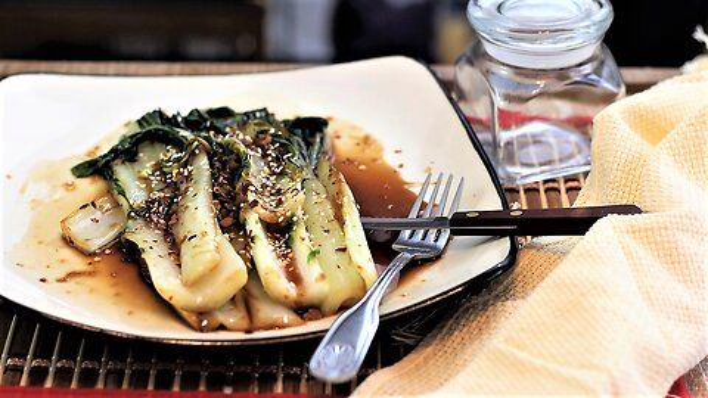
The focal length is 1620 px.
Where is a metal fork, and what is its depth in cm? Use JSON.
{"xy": [366, 310], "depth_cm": 83.8}
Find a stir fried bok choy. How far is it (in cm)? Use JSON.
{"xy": [229, 217], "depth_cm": 93.4}
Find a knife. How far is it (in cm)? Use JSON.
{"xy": [506, 220], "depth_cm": 89.9}
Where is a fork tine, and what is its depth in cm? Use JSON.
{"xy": [440, 207], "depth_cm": 97.2}
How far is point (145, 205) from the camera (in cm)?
95.4
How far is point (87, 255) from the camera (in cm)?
92.4
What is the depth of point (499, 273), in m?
0.873
